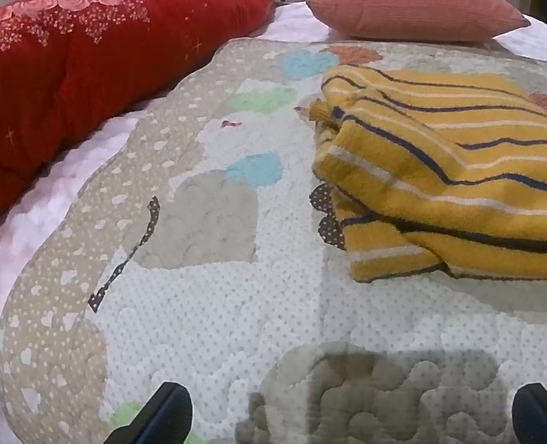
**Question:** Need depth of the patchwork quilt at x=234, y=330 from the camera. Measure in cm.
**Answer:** Roughly 19.7cm

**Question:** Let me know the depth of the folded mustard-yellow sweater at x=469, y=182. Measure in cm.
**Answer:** Roughly 19.7cm

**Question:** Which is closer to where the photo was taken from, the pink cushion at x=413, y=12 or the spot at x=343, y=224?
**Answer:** The spot at x=343, y=224

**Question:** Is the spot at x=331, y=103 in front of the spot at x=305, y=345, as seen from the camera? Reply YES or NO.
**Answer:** NO

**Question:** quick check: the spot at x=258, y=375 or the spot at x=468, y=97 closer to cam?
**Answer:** The spot at x=258, y=375

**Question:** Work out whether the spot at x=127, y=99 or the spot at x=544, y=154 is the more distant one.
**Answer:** The spot at x=127, y=99

